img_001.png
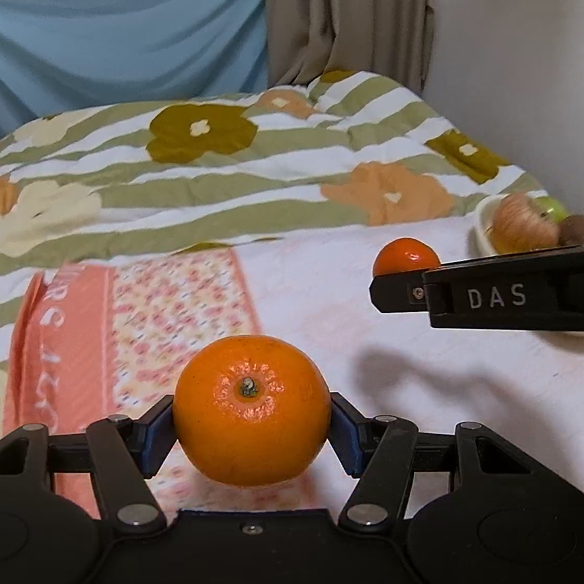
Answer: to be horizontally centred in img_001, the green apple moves left.
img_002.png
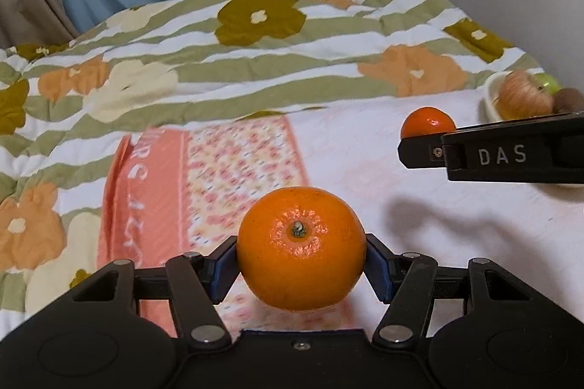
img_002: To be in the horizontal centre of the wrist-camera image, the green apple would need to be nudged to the left.
